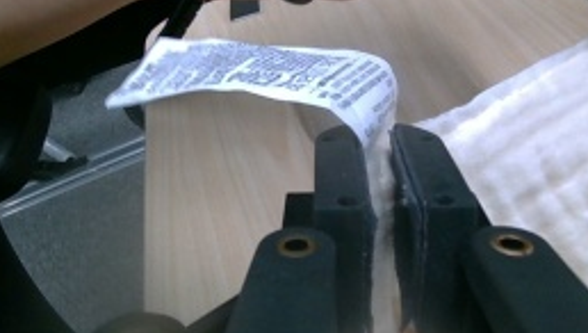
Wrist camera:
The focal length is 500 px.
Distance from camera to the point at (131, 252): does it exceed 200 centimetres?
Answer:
No.
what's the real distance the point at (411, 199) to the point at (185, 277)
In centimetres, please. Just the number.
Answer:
15.1
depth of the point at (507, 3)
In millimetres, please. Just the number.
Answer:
259
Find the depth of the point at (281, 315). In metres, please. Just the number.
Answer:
0.058
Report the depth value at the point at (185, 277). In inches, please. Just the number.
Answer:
8.4
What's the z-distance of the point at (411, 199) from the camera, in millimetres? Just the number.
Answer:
83
